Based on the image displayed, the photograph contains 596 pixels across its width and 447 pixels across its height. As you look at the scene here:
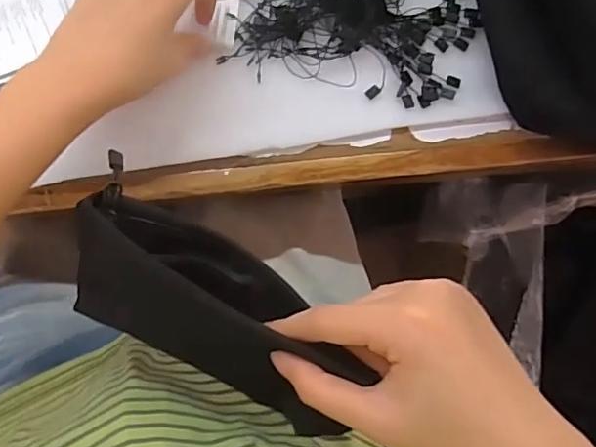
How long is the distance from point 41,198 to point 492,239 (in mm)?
456

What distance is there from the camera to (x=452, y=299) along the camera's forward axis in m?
0.26

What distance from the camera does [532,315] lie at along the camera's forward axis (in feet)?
2.08

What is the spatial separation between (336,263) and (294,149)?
11.2 cm

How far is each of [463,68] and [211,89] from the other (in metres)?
0.19

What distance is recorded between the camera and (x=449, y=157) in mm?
426

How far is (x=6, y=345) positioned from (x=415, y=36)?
1.261 feet

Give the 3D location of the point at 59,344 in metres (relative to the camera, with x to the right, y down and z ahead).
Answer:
(-0.180, 0.090, 0.405)

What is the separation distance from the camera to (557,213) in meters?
0.65

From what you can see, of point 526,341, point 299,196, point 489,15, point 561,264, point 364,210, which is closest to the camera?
point 489,15

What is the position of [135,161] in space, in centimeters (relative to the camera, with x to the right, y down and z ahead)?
(-11.3, -4.3, 36.7)

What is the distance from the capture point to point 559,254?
0.96 m

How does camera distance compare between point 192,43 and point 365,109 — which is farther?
point 365,109

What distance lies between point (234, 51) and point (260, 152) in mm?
76

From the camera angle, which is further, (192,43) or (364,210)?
(364,210)

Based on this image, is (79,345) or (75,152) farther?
(79,345)

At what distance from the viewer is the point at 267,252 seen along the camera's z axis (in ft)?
1.58

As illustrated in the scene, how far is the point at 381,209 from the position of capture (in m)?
0.76

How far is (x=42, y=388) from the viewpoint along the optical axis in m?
0.38

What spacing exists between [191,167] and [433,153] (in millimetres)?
179

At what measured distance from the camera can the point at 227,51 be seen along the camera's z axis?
381 millimetres

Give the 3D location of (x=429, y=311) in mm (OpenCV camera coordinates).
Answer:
(53, 35, 245)

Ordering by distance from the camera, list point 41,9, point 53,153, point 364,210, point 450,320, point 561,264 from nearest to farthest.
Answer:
point 450,320
point 53,153
point 41,9
point 364,210
point 561,264
